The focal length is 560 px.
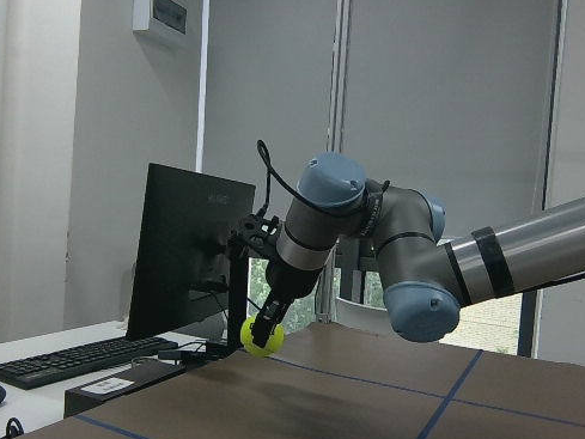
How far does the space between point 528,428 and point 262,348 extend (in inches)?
15.60

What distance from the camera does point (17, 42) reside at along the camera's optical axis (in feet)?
7.751

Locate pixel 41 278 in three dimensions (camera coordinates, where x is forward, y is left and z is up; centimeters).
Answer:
(228.6, 103.7, -24.2)

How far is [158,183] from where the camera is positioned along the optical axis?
0.976 m

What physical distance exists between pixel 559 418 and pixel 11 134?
231.6 cm

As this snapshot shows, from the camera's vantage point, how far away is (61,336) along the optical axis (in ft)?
4.862

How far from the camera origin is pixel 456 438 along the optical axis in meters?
0.718

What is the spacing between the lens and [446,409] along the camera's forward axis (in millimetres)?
825

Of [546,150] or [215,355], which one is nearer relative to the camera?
[215,355]

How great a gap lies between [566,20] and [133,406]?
2172mm

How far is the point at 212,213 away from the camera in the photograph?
1.204 m

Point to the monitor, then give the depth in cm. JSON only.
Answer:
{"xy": [180, 255], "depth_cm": 108.1}

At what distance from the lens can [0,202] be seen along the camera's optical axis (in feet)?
7.857

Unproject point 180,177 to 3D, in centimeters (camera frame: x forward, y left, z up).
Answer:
(105.0, 21.2, 7.9)

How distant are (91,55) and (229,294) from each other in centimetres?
155.6

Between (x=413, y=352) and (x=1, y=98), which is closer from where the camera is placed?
(x=413, y=352)

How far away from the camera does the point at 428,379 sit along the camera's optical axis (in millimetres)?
972

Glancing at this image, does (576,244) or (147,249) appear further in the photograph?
(147,249)
